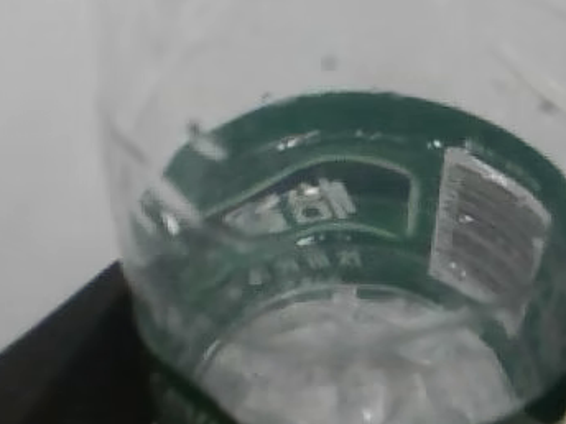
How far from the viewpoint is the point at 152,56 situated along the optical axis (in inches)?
10.84

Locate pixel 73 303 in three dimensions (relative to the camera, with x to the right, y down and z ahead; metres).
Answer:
(-0.026, 0.011, 0.106)

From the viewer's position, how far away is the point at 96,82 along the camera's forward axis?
25.8 cm

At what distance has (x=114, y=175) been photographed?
0.230 m

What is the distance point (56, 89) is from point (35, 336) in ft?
0.558

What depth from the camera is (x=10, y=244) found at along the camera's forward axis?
0.700ft

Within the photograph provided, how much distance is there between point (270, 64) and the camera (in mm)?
275

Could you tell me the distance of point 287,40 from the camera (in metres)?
0.284

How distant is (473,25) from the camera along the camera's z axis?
28.2 cm

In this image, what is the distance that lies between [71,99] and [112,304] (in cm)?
16.0

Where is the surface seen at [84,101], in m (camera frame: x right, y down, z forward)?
(-0.060, -0.034, 0.252)

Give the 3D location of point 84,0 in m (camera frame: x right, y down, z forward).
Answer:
(-0.070, -0.075, 0.290)

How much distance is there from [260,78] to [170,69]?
0.098 feet

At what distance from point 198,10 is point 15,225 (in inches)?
4.55

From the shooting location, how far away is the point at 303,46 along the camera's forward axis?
0.281m

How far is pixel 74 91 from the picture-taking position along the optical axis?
255 millimetres
